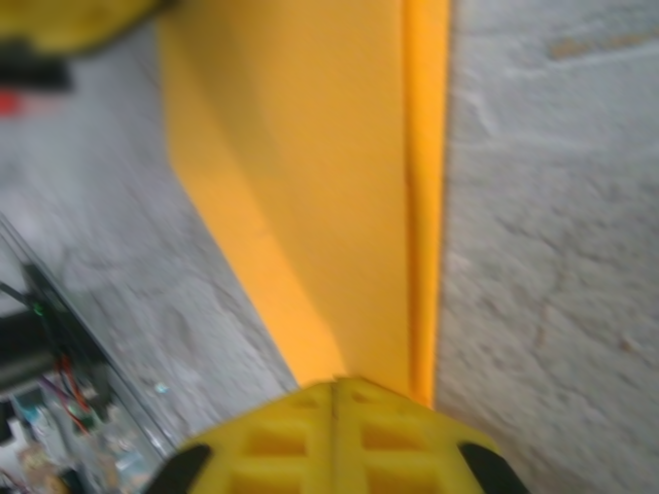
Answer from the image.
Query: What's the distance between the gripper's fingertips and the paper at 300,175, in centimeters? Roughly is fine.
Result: 5
